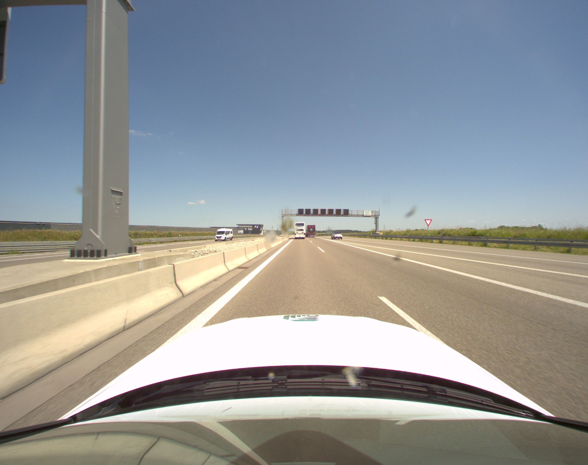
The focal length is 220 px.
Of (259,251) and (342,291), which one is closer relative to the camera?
(342,291)

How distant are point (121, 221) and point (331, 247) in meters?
17.8

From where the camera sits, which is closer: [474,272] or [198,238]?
[474,272]

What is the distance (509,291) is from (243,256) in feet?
33.9

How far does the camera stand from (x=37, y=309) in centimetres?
260

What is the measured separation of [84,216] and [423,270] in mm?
9904

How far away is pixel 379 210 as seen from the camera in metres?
54.1

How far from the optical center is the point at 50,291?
315 centimetres

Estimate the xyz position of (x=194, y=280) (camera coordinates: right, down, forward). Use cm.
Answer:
(-290, 136, 618)

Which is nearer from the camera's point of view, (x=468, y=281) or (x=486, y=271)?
(x=468, y=281)

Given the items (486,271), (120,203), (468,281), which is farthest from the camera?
(486,271)

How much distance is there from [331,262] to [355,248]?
348 inches

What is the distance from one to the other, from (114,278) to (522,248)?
2460 cm

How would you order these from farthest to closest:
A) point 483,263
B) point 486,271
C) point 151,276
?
point 483,263
point 486,271
point 151,276

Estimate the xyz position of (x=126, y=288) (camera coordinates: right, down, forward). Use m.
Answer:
(-3.06, 1.01, 3.91)

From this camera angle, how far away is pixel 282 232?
54629 millimetres

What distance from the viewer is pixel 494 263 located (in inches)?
382

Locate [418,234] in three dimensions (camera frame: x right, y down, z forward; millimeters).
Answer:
(19900, 611, 36491)

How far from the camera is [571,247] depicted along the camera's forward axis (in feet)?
51.5

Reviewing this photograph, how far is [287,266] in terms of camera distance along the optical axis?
990 cm

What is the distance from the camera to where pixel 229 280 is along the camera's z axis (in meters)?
7.04

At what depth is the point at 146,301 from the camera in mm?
4206

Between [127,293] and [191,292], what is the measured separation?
1.75 meters
